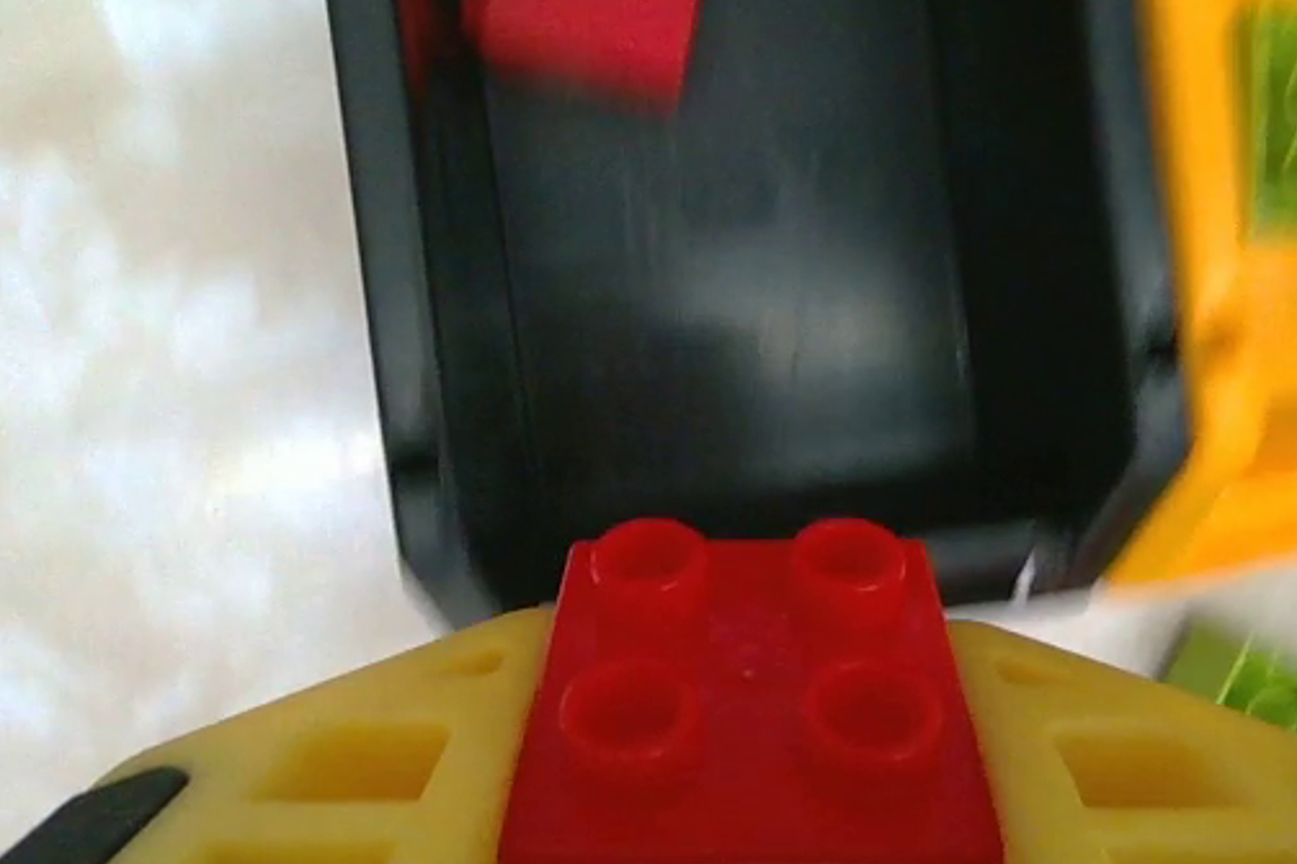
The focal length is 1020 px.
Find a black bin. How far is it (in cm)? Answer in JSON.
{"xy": [761, 292], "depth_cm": 22.5}
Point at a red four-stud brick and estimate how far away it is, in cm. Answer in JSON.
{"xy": [749, 705], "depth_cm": 6.6}
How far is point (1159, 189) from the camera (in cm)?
15.4
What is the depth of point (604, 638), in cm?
7.2
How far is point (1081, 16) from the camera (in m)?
0.155
